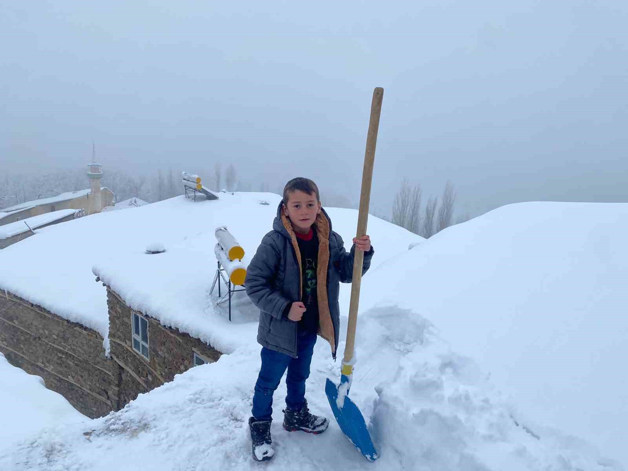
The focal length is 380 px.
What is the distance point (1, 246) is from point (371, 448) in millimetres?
24909

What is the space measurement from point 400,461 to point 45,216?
28901 millimetres

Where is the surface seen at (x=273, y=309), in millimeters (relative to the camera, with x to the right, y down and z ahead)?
(-252, 462, 2336)

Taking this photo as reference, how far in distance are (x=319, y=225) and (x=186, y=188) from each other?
888 inches

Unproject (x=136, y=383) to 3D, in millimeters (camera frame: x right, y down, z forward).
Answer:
(-4451, 3696, 9398)

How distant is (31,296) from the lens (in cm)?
1159

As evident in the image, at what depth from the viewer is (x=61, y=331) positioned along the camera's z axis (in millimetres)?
11125

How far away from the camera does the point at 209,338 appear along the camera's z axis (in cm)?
721

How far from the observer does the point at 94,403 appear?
10.9 meters

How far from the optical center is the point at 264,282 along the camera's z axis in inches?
95.4

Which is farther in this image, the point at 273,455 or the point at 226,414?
the point at 226,414

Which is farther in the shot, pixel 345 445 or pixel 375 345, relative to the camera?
pixel 375 345

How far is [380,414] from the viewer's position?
2.58m

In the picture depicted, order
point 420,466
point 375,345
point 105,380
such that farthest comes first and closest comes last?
1. point 105,380
2. point 375,345
3. point 420,466

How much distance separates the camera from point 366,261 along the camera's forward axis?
2629 mm

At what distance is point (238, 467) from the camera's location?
254cm

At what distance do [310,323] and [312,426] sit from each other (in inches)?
32.3

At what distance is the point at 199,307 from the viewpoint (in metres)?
8.08

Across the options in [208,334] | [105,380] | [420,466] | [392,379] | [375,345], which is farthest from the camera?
[105,380]

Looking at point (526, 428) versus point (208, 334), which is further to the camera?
point (208, 334)

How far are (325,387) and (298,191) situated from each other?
1.51 meters

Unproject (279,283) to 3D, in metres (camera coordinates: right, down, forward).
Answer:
(-0.23, 0.32, 2.50)

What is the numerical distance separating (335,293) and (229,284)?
18.7 feet
